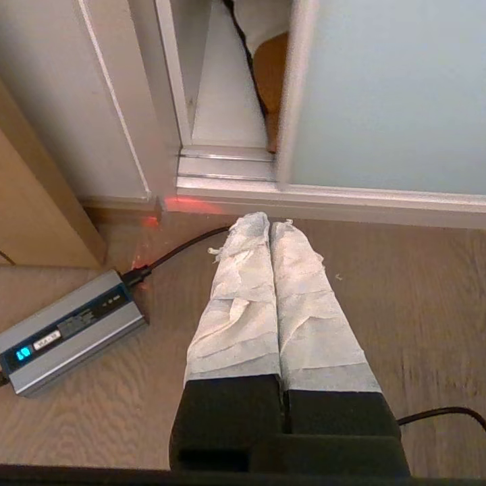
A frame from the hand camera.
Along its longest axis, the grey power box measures 21.3 centimeters.
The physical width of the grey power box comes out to 10.2 centimeters.
